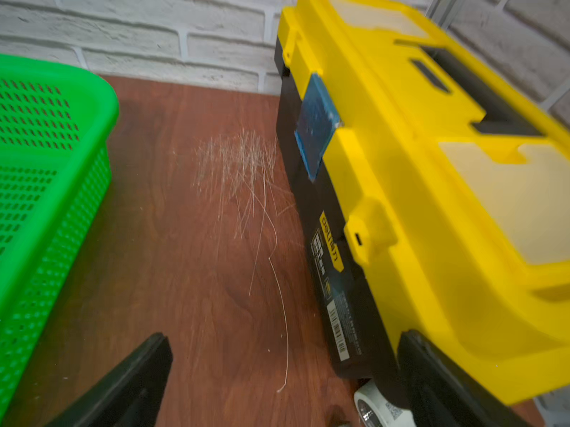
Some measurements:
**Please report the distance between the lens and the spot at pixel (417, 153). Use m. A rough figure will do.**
0.12 m

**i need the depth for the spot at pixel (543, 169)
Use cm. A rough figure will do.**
14 cm

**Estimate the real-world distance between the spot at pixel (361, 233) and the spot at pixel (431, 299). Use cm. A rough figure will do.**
5 cm

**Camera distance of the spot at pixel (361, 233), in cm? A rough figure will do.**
14 cm

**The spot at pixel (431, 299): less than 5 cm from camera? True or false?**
false

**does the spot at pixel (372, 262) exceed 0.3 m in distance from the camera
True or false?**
false

